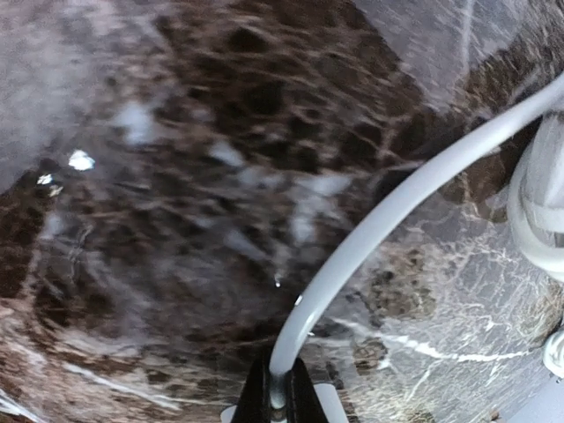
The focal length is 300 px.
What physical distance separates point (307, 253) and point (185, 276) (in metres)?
0.031

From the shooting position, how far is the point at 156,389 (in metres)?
0.089

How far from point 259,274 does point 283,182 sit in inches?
0.97

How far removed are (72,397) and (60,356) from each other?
2.9cm

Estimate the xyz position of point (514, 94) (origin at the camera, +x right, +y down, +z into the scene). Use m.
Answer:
(0.074, -0.036, 0.068)

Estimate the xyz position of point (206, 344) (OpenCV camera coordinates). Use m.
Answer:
(-0.020, 0.039, 0.083)

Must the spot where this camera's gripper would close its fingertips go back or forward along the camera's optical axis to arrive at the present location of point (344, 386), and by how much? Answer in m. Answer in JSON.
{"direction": "forward", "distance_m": 0.020}

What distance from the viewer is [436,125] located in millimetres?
67

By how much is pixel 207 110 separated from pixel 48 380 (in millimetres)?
111

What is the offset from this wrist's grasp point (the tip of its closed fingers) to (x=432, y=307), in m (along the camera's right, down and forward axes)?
(0.057, -0.018, 0.008)

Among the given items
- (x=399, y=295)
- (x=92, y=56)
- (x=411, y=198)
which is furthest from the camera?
(x=399, y=295)

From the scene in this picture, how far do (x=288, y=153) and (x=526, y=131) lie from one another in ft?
0.272

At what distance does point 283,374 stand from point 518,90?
0.116 m

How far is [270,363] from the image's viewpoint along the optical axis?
3.36 inches

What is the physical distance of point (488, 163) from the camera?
7.6cm

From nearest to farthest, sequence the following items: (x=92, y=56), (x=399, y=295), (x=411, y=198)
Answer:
(x=92, y=56), (x=411, y=198), (x=399, y=295)

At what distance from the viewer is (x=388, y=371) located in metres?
0.116

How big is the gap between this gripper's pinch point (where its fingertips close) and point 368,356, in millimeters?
36

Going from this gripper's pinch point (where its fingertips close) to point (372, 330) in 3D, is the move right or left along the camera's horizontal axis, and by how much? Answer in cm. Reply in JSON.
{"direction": "right", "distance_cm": 3.2}

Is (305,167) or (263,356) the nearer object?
(305,167)

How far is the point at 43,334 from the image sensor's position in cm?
6.9

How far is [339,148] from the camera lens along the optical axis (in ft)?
0.211

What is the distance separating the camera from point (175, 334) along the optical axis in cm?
7.9

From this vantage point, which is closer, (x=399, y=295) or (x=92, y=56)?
(x=92, y=56)

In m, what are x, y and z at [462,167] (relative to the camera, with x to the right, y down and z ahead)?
(0.051, -0.012, 0.070)

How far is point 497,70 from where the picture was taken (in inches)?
2.49

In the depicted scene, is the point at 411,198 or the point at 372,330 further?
the point at 372,330
